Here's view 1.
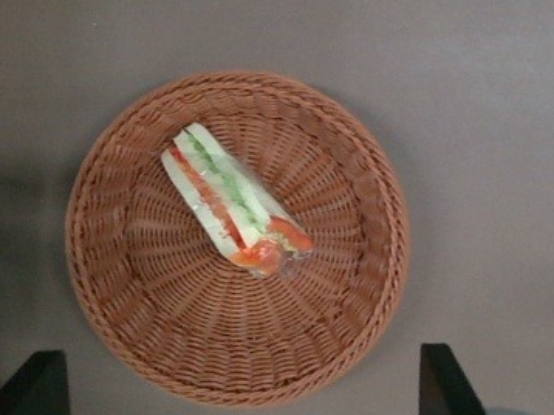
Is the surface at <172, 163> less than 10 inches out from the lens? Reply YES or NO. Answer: NO
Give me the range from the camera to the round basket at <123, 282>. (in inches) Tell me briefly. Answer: Depth: 22.4 inches.
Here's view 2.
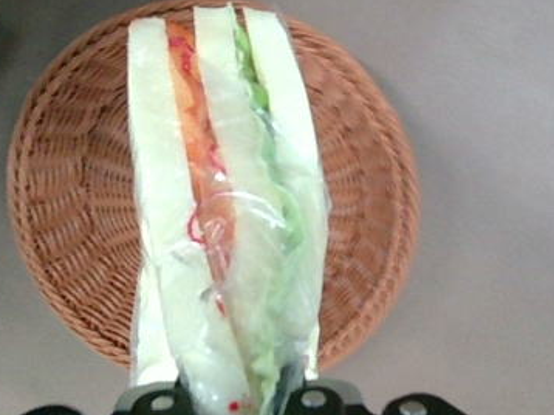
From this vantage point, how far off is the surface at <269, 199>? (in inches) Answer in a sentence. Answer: Its depth is about 5.8 inches.
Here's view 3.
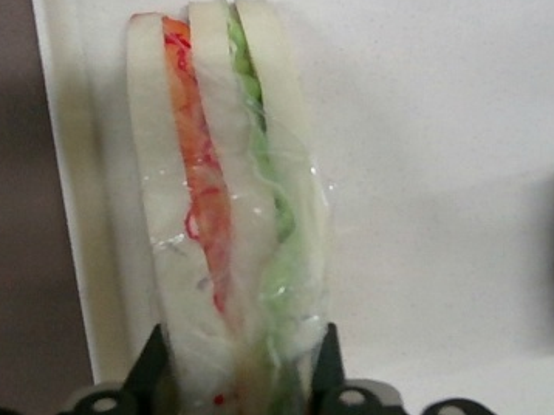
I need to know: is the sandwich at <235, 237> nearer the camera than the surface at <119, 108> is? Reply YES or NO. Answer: YES
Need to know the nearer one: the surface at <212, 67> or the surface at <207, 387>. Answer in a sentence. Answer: The nearer one is the surface at <207, 387>.
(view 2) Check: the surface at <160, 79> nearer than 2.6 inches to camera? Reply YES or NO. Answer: NO
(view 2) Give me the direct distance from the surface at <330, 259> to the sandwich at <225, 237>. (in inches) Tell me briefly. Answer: Roughly 13.4 inches in a straight line.
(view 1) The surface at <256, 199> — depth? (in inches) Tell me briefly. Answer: 17.9 inches.
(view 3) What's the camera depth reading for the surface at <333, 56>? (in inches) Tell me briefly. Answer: About 8.3 inches.
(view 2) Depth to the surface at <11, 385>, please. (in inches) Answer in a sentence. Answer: The camera is 22.3 inches from the surface at <11, 385>.
